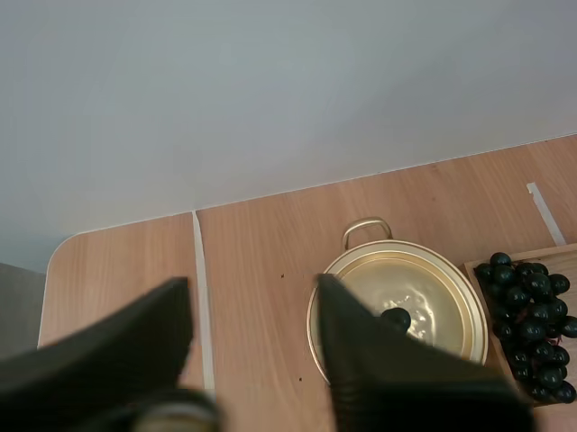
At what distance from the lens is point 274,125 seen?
1.185ft

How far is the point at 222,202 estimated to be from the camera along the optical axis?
495mm

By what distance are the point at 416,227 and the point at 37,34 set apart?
1.388 feet

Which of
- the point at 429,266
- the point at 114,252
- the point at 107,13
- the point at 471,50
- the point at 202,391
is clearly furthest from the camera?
the point at 114,252

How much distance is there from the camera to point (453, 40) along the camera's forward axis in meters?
0.297

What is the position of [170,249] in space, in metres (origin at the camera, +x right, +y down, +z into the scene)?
(-0.172, 0.048, 0.485)

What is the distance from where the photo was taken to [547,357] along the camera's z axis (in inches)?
13.25

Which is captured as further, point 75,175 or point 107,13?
point 75,175

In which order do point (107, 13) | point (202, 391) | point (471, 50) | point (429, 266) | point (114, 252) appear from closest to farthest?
point (107, 13) < point (471, 50) < point (429, 266) < point (202, 391) < point (114, 252)

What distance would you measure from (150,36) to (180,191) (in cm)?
23.4

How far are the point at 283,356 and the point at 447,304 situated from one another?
0.194 m

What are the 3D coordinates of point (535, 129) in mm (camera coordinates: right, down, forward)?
(319, -114, 459)

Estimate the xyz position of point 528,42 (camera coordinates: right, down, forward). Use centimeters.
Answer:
(21.2, -15.7, 31.4)

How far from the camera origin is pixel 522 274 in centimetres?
36.5

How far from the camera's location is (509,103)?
1.299 feet

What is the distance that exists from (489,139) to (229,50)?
0.368 m

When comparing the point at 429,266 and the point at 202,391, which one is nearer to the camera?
the point at 429,266

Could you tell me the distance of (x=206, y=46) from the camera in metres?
0.259

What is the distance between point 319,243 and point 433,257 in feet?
0.493

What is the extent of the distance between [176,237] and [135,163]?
0.143m

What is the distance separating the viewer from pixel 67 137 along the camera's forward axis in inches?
12.72

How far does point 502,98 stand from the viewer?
385mm
